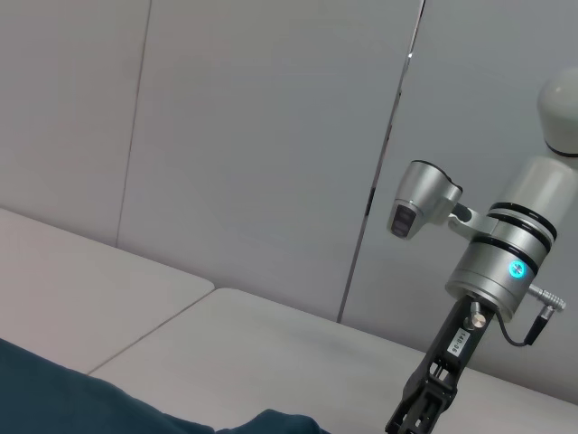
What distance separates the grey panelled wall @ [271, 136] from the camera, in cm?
The depth is 80.3 cm.
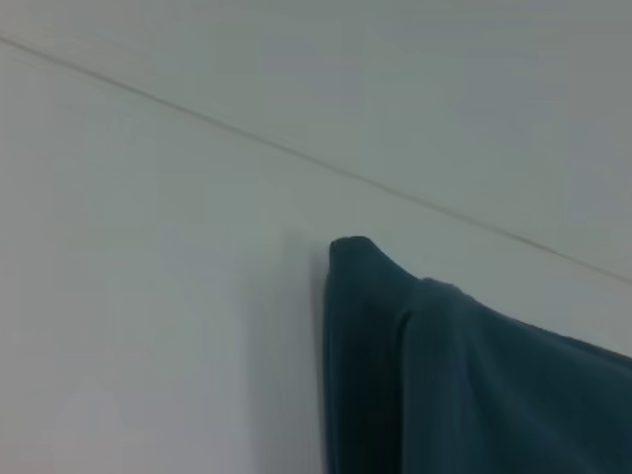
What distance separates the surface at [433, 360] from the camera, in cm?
The depth is 27.8 cm.
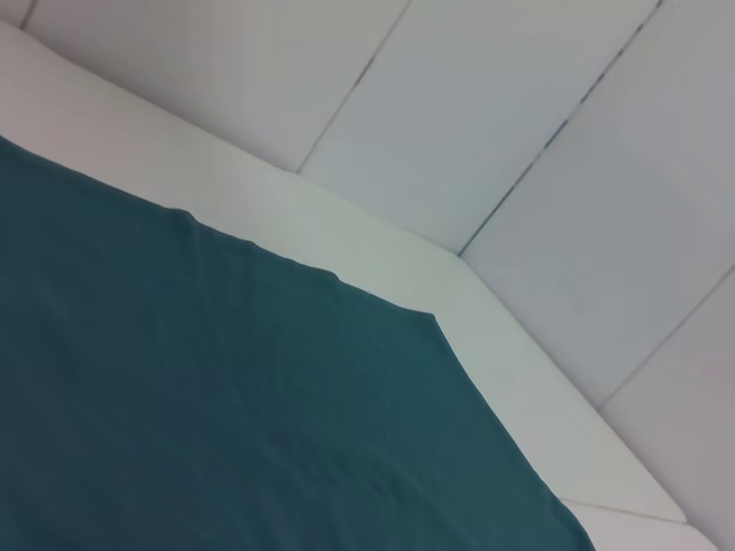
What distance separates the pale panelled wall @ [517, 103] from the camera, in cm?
The depth is 113.4 cm.
